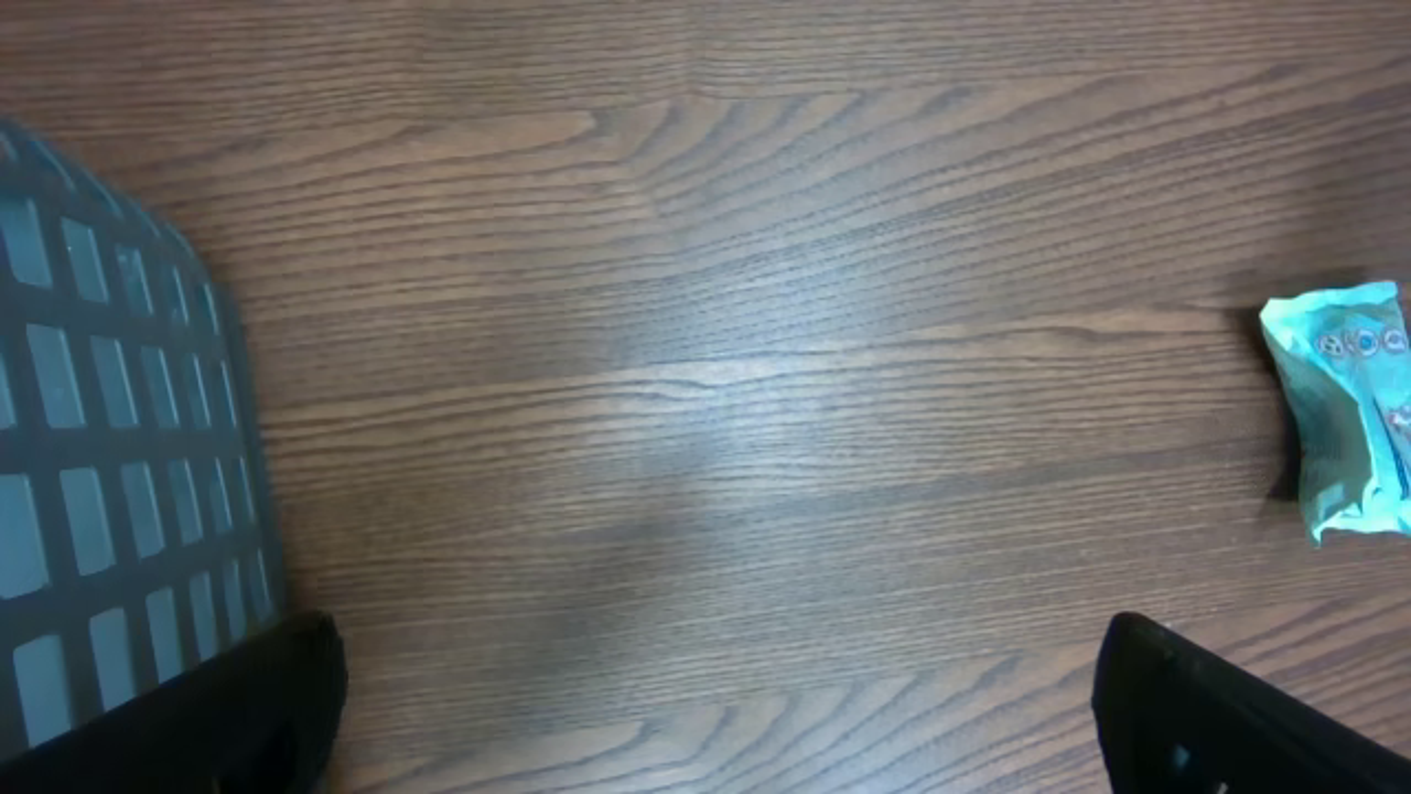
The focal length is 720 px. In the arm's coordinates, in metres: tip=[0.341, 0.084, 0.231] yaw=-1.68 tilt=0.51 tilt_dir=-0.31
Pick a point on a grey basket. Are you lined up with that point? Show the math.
Grey basket: pixel (139, 539)
Where the gripper would land: (650, 495)
Error right in the picture ≈ -0.150 m
Error up in the picture ≈ -0.003 m
Picture right, in the arm's axes = (cos(yaw), sin(yaw)) = (cos(-1.68), sin(-1.68)) = (-0.109, -0.994)
Picture up, in the arm's axes = (-sin(yaw), cos(yaw)) = (0.994, -0.109)
Move = error right × picture right + error up × picture up = -0.150 × (-0.109, -0.994) + (-0.003) × (0.994, -0.109) = (0.013, 0.149) m
New position = tip + move = (0.341, 0.084) + (0.013, 0.149) = (0.354, 0.233) m
Distance to move = √(0.013² + 0.149²) = 0.150 m
Lined up (within 0.02 m)? 0.150 ≥ 0.02, so no
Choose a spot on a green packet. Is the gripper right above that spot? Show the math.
Green packet: pixel (1334, 329)
Where the gripper would land: (650, 495)
Error right in the picture ≈ 0.337 m
Error up in the picture ≈ 0.082 m
Picture right, in the arm's axes = (cos(yaw), sin(yaw)) = (cos(-1.68), sin(-1.68)) = (-0.109, -0.994)
Picture up, in the arm's axes = (-sin(yaw), cos(yaw)) = (0.994, -0.109)
Move = error right × picture right + error up × picture up = 0.337 × (-0.109, -0.994) + 0.082 × (0.994, -0.109) = (0.045, -0.344) m
New position = tip + move = (0.341, 0.084) + (0.045, -0.344) = (0.386, -0.260) m
Distance to move = √(0.045² + (-0.344)²) = 0.347 m
Lined up (within 0.02 m)? 0.347 ≥ 0.02, so no
